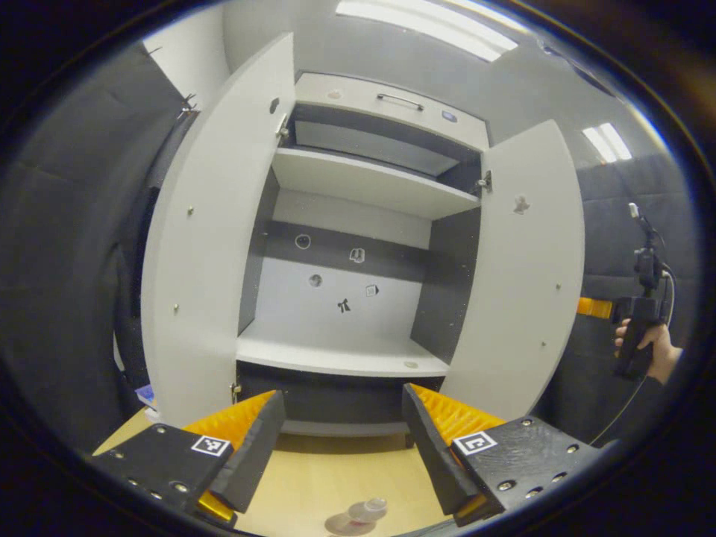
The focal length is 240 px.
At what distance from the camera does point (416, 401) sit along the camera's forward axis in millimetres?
117

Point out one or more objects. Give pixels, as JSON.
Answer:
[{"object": "round pale coaster", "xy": [343, 526]}, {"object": "small clear plastic bottle", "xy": [368, 510]}, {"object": "pale wooden tabletop", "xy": [335, 476]}]

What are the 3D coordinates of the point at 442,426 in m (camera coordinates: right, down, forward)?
(0.044, 0.088, 0.088)

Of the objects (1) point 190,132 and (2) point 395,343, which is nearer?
(1) point 190,132

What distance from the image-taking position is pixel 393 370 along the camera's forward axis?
1.543 feet

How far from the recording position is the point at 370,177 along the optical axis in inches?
20.30

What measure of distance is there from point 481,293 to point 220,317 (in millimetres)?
503

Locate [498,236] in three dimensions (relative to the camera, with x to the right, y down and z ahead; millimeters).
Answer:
(303, -79, 445)

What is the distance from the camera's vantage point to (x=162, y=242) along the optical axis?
0.471ft

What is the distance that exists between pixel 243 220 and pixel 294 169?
24.8 cm

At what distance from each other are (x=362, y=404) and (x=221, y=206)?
2.137 ft

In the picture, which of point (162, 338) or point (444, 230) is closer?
point (162, 338)

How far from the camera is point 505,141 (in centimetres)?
41.7

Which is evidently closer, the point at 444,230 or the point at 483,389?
the point at 483,389

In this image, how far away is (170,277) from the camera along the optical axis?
0.535 feet

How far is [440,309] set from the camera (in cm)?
63.5

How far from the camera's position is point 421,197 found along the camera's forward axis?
0.589 meters

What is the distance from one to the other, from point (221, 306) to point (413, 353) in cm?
50.5
